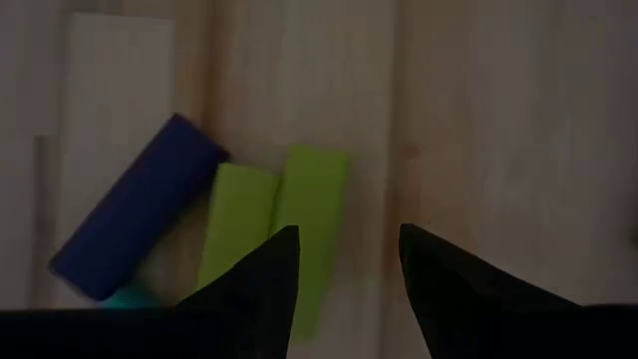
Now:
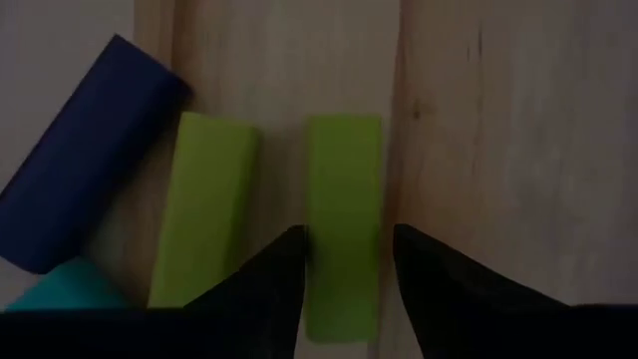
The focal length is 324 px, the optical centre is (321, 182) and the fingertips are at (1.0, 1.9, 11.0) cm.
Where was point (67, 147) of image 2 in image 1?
[127, 201]
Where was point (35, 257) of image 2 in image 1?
[98, 287]
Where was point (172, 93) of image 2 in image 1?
[215, 159]
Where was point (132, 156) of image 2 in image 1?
[177, 204]
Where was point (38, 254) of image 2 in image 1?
[100, 284]
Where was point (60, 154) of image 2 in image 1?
[121, 207]
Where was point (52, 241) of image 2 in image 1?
[111, 274]
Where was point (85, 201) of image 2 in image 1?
[139, 242]
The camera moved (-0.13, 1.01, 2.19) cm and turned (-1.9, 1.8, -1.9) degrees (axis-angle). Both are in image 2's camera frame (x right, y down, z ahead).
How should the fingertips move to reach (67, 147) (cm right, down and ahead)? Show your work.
Same point in image 1: (127, 201)
Lens distortion: small
With the camera's turn undone = (127, 201) rotated by (1.9, -1.8, 1.9) degrees = (113, 184)
Parallax in x = 113 - 67 = 46 px
Pixels from centre = 113 - 321 = -208 px
Depth = (focal length * move right - pixels from centre * move ahead) / parallax = (324 * (-0.13) - (-208) * 2.19) / 46 = (-42.12 - (-455.52)) / 46 = 413.4 / 46 = 9.0 cm
Right of the camera = (x - centre x) * depth / focal length = (67 - 321) * 9.0 / 324 = -7.1 cm
Down from the camera = (y - centre y) * depth / focal length = (147 - 182) * 9.0 / 324 = -1.0 cm
Offset = (right, down, depth) - fingertips = (-7.1, -1.0, 9.0) - (1.0, 1.9, 11.0) = (-8.1, -2.9, -2.0) cm
Between the fingers? no
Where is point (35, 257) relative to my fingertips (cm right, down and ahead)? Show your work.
Same point in image 1: (98, 287)
Lens distortion: small
With the camera's turn undone = (98, 287) rotated by (1.9, -1.8, 1.9) degrees = (82, 270)
Parallax in x = 82 - 35 = 47 px
Pixels from centre = 82 - 321 = -239 px
Depth = (focal length * move right - pixels from centre * move ahead) / parallax = (324 * (-0.13) - (-239) * 2.19) / 47 = (-42.12 - (-523.41)) / 47 = 481.29 / 47 = 10.2 cm
Right of the camera = (x - centre x) * depth / focal length = (35 - 321) * 10.2 / 324 = -9.0 cm
Down from the camera = (y - centre y) * depth / focal length = (257 - 182) * 10.2 / 324 = 2.4 cm
Offset = (right, down, depth) - fingertips = (-9.0, 2.4, 10.2) - (1.0, 1.9, 11.0) = (-10.0, 0.5, -0.8) cm
Between the fingers? no
